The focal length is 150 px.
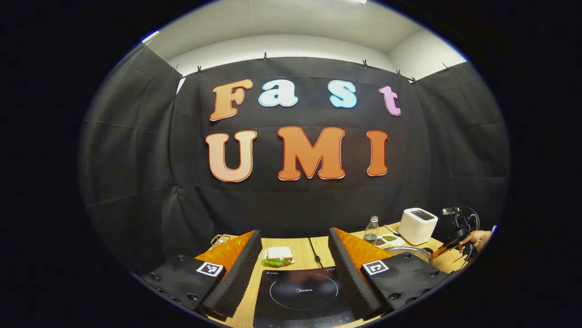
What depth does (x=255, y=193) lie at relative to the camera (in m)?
0.75

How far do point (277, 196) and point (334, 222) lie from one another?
38.7cm

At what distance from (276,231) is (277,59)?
1.26 meters

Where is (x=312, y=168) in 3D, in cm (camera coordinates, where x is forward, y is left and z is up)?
(72.4, -10.7, -2.2)

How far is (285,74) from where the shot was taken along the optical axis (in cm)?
73.9

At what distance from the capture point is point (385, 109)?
2.361ft

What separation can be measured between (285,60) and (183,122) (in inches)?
31.86

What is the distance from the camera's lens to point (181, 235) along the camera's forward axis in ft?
1.99

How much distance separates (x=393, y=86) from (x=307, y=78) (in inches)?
26.83

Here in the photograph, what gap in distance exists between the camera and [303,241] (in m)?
0.67

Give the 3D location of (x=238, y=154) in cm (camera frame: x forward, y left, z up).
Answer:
(72.5, 27.2, 6.1)

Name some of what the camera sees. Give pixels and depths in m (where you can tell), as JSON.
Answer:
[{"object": "cooktop", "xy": [302, 291]}, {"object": "sandwich", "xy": [278, 256], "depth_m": 0.481}]

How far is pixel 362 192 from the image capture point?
75.1cm

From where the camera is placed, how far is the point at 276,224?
0.78 metres

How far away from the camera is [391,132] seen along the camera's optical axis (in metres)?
0.71

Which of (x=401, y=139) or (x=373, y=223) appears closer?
(x=373, y=223)

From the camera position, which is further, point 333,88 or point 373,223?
point 333,88
